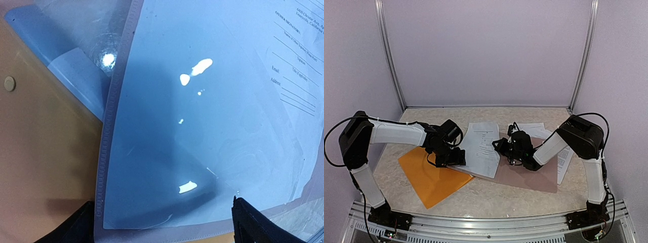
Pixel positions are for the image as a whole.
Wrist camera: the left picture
Question: Should the jaws be shifted right to match up with the snap stud @ column 9, row 83? True or false?
Answer: False.

Question: Would the jaws have to travel up or down in the wrist-cam image to be aimed directly at the snap stud @ column 9, row 83?
Answer: Up, in its own frame.

